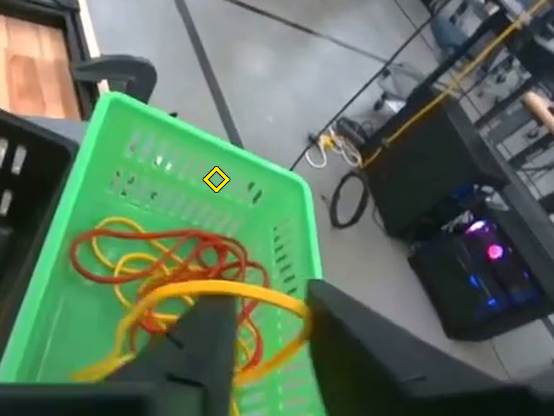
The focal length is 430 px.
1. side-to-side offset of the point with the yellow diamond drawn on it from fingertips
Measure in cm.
2.2 centimetres to the left
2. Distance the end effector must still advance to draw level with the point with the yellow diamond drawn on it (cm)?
About 12.2 centimetres
